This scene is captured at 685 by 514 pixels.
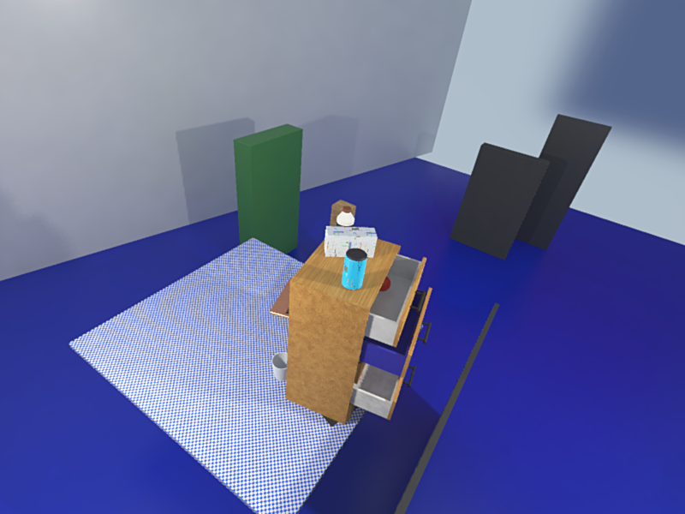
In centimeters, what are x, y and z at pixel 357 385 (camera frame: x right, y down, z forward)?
(5.9, 51.1, 147.6)

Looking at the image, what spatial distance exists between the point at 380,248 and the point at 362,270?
0.890ft

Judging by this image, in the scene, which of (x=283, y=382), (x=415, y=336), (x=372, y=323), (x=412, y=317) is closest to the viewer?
(x=372, y=323)

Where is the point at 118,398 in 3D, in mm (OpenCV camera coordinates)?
(-1271, 804, 2112)

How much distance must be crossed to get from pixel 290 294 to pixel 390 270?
1.452 ft

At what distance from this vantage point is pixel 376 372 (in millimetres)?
1538

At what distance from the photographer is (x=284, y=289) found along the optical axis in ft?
6.785

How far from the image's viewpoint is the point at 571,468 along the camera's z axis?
208.3 centimetres

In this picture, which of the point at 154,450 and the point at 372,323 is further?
the point at 154,450

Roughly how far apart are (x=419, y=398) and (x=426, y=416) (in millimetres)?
121

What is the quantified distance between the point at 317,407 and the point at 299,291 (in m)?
0.584

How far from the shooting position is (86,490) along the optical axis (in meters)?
1.738

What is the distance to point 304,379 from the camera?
4.667 ft

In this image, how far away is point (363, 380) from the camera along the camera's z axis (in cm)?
149.7

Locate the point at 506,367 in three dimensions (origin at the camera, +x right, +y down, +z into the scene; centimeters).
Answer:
(115.2, 77.3, 261.5)

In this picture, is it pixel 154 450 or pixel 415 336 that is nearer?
pixel 415 336

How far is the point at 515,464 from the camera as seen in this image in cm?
206.4

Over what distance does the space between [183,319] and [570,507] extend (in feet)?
7.180

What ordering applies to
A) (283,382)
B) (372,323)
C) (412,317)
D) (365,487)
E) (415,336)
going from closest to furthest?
1. (372,323)
2. (415,336)
3. (412,317)
4. (283,382)
5. (365,487)

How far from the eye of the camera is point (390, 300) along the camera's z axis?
1336mm

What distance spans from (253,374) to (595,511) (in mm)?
1892

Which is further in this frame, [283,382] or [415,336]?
[283,382]

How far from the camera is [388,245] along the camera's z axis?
1397mm
